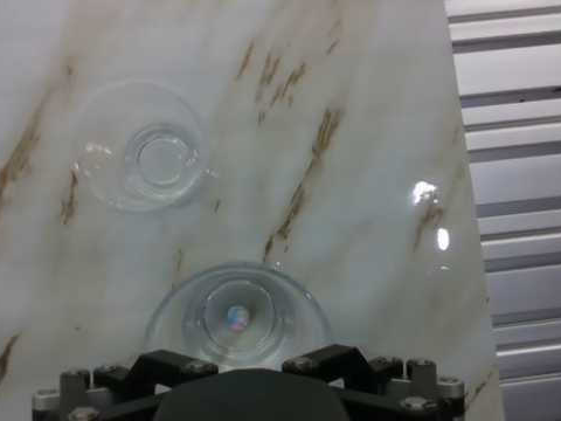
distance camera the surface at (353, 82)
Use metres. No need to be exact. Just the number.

0.38

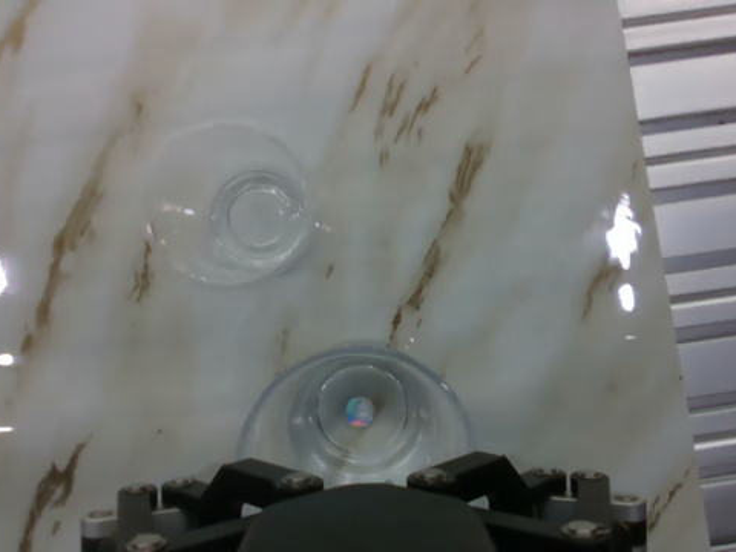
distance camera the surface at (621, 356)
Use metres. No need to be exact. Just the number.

0.39

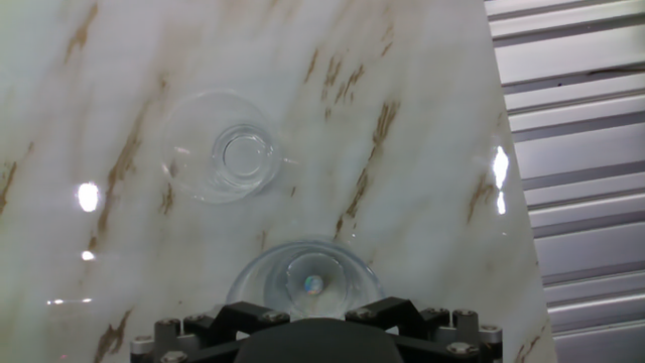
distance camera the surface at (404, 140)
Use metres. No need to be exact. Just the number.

0.37

